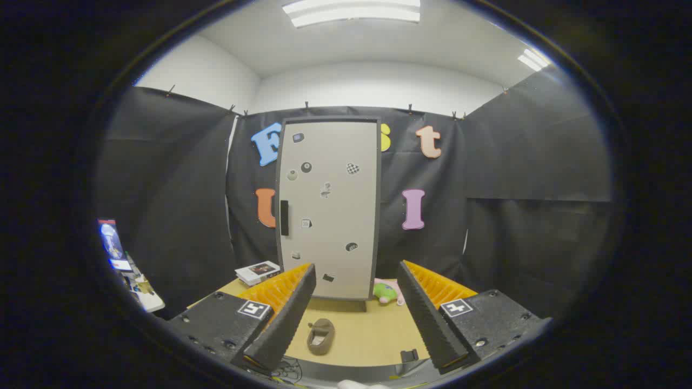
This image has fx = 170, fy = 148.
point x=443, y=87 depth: 109.6 centimeters
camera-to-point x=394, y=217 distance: 102.3 centimeters
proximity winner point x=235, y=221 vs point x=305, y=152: Point x=305, y=152
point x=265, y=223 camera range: 107.6 centimeters
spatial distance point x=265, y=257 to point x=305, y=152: 96.8 centimeters
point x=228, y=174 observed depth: 108.8 centimeters
